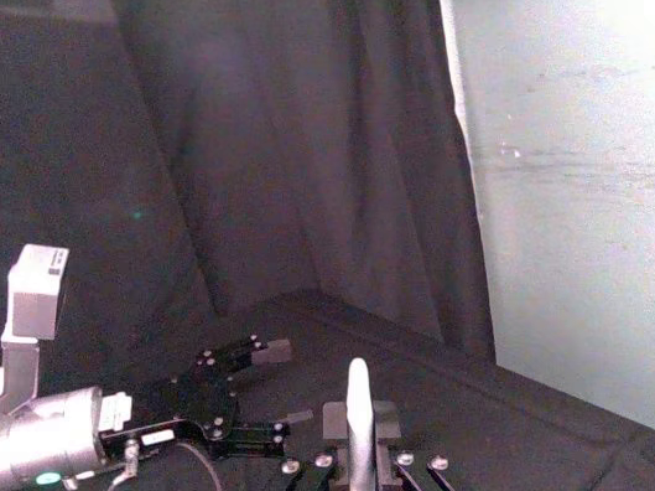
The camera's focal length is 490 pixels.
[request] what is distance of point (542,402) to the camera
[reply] about 0.470 metres
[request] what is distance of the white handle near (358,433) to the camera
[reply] about 0.145 metres
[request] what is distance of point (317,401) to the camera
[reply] about 0.555 metres
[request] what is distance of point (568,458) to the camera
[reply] about 0.401 metres
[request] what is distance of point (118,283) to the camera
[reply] about 0.760 metres
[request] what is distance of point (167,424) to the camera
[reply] about 0.352 metres
